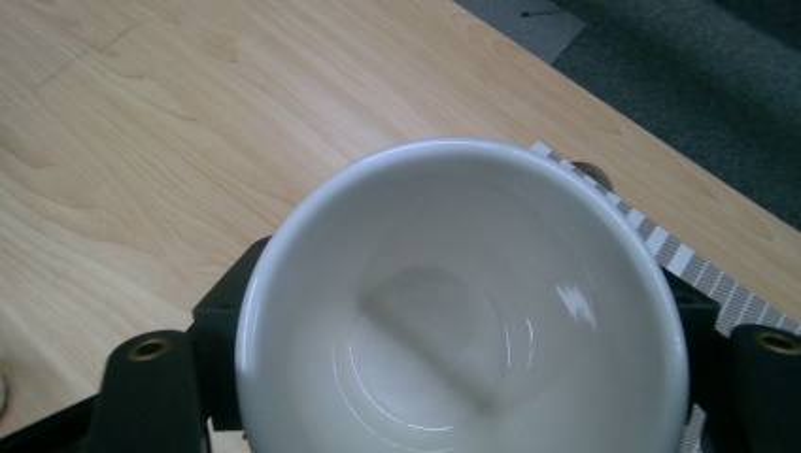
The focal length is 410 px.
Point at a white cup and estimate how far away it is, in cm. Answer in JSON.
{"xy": [460, 325], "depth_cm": 9.9}
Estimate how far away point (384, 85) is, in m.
0.35
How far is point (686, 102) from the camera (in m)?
1.16
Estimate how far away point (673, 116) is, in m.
1.14
